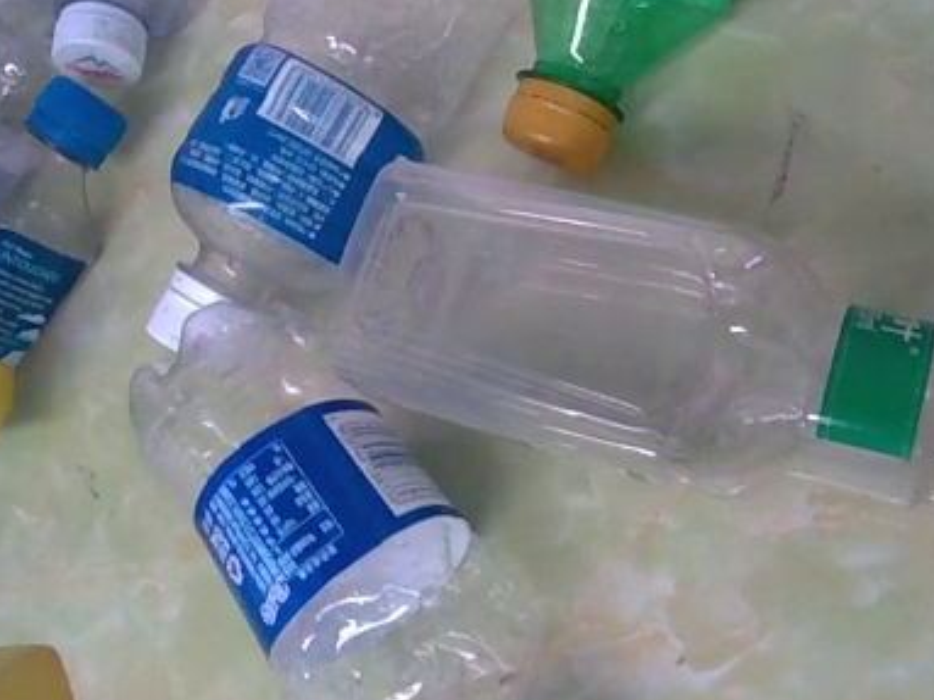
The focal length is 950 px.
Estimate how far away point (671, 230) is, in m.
0.20
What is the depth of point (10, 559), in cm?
32.8
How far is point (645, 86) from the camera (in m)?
0.28
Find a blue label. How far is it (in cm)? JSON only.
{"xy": [284, 145], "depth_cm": 25.6}
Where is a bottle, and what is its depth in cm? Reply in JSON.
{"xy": [398, 637], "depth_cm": 20.5}
